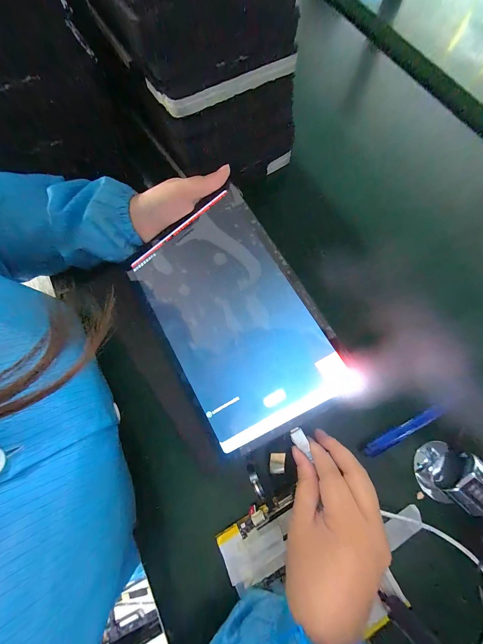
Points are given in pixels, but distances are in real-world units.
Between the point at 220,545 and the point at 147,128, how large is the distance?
1.406 feet

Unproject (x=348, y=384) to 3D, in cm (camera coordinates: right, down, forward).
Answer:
(8.9, 5.2, 20.1)

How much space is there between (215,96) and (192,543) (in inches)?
17.09

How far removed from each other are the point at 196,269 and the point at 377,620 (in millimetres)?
354

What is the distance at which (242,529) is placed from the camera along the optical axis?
0.224 m

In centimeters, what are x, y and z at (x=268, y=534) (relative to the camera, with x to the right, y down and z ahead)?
(2.4, 19.6, 22.2)

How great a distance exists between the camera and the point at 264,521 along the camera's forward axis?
225mm

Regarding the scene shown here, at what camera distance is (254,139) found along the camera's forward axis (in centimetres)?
29.0

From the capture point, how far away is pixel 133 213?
0.828 feet

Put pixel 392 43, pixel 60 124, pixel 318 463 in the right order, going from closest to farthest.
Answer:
pixel 318 463 → pixel 60 124 → pixel 392 43

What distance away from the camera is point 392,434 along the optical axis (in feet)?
0.808

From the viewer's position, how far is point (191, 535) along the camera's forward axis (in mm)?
228

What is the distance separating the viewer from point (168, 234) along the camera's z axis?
264 millimetres

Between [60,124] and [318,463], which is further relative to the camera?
[60,124]

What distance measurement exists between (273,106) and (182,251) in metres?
0.194

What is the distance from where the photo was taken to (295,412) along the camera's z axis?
21.1 cm

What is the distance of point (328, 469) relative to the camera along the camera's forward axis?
192mm

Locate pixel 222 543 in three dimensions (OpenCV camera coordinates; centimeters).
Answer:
(-1.8, 20.5, 22.3)

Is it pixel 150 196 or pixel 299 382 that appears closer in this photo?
pixel 299 382

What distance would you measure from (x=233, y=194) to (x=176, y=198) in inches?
2.27

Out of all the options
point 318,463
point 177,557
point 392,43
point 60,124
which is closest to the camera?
point 318,463

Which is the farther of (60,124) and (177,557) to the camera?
(60,124)

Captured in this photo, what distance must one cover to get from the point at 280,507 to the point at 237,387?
0.121 m
